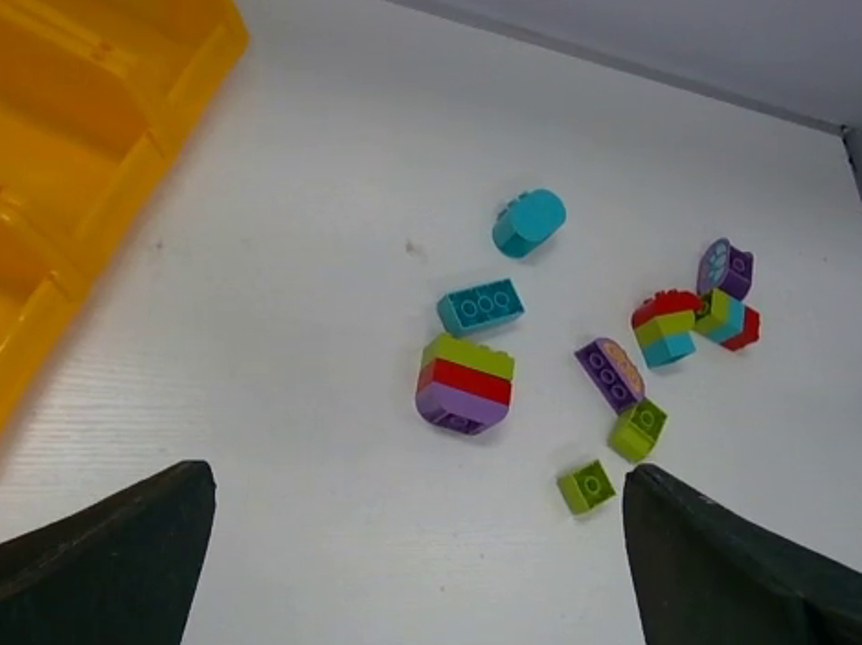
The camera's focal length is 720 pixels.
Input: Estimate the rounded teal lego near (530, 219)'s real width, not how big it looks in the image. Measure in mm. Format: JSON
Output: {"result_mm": 42}
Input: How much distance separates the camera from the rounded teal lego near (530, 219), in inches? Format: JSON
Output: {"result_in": 23.5}
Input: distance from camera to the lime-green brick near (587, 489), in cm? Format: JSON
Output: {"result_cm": 54.8}
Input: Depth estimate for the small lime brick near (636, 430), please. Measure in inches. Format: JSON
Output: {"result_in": 23.0}
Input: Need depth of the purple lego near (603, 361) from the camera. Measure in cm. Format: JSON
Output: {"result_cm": 58.7}
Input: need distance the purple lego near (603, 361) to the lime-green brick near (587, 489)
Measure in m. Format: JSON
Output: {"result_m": 0.109}
